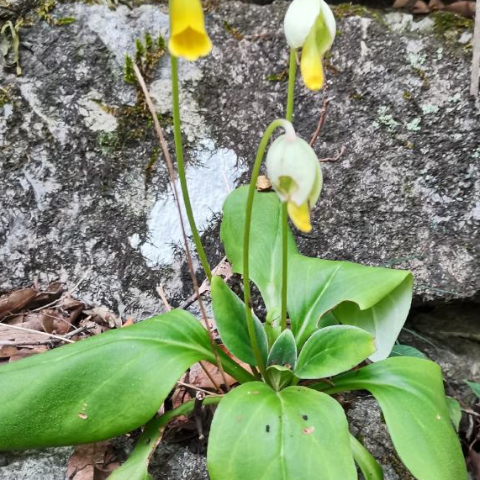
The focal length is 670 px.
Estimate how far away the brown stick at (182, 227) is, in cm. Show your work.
Endpoints: (135, 63), (220, 393)
True span ≈ 17.9 cm
Span in the image = √((220 − 135)² + (393 − 63)²) = 341 px
Distance from the camera = focal length × true span ÷ span in the image = 670 × 17.9 ÷ 341 = 35.2 cm
